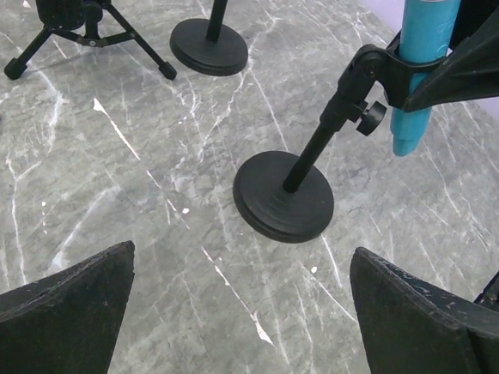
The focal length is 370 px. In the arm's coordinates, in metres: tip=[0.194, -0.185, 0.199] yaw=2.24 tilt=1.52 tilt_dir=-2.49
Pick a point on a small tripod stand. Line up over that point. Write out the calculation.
Small tripod stand: at (15, 64)
Going straight down, the gripper lands at: (179, 363)
Error right in the image ≈ -0.214 m
Error up in the image ≈ 0.276 m
Image right, in the arm's axes = (cos(yaw), sin(yaw)) = (cos(2.24), sin(2.24)) = (-0.620, 0.784)
Image up, in the arm's axes = (-sin(yaw), cos(yaw)) = (-0.784, -0.620)
Move = error right * image right + error up * image up = -0.214 * (-0.620, 0.784) + 0.276 * (-0.784, -0.620) = (-0.084, -0.339) m
Goal = tip + move = (0.194, -0.185) + (-0.084, -0.339) = (0.110, -0.524) m
Distance to move = sqrt((-0.084)^2 + (-0.339)^2) = 0.349 m
Lined up before moving (within 0.02 m)? 0.349 >= 0.02, so no
